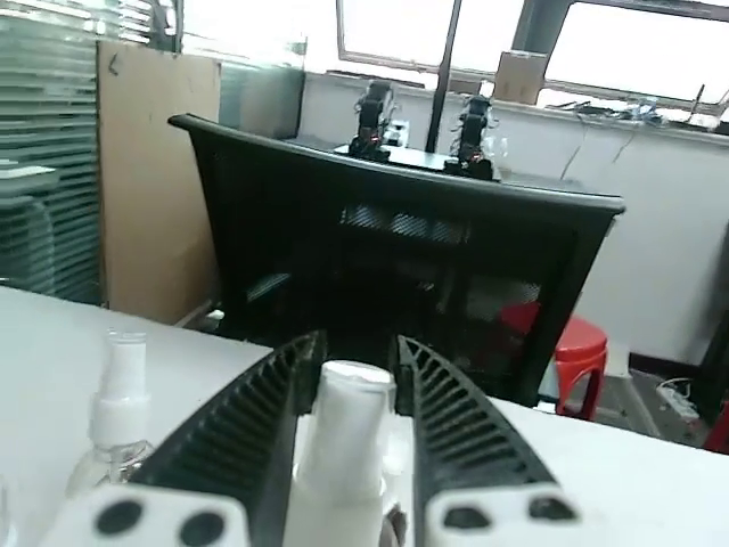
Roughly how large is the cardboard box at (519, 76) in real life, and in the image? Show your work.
Real size ~ 17.8 cm
Opposite edges: (497, 73), (543, 80)
Size in pixels = sqrt((543 - 497)**2 + (80 - 73)**2) = 47 px
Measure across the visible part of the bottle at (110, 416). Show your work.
Real size ~ 2.3 cm
Opposite edges: (91, 411), (146, 426)
Size in pixels = sqrt((146 - 91)**2 + (426 - 411)**2) = 57 px
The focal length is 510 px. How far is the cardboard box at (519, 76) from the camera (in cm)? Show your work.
Distance = focal length * real size / size in pixels = 510 * 17.8 / 47 = 193.1 cm
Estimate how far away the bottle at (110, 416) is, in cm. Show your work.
Distance = focal length * real size / size in pixels = 510 * 2.3 / 57 = 20.6 cm
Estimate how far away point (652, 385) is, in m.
2.081
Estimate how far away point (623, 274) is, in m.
2.098
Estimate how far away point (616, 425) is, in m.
1.786
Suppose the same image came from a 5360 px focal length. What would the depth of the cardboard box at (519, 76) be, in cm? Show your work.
Distance = focal length * real size / size in pixels = 5360 * 17.8 / 47 = 2030.0 cm
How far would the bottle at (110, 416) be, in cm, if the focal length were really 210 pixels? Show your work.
Distance = focal length * real size / size in pixels = 210 * 2.3 / 57 = 8.5 cm
